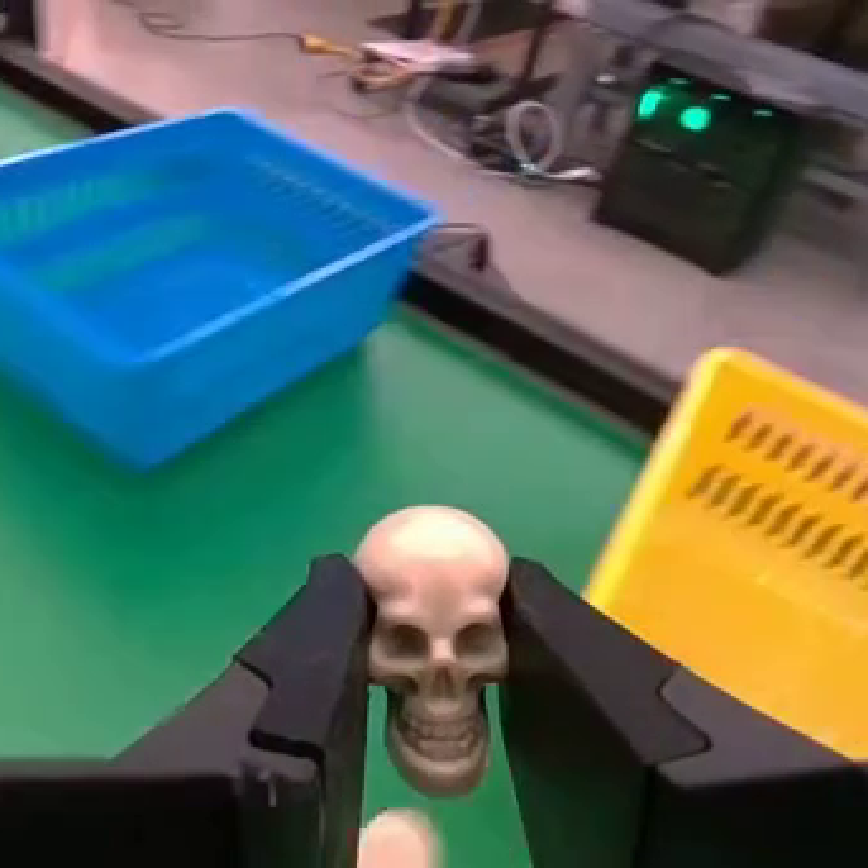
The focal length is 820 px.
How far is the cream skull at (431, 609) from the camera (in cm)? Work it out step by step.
Physical span ≈ 3.4 cm
Edges: (431, 507), (431, 793)
Span in pixels = 793 − 507 = 286 px
Depth = focal length × physical span / span in pixels = 820 × 3.4 / 286 = 9.7 cm
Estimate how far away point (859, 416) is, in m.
0.256
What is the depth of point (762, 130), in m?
2.158
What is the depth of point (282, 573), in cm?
24.0
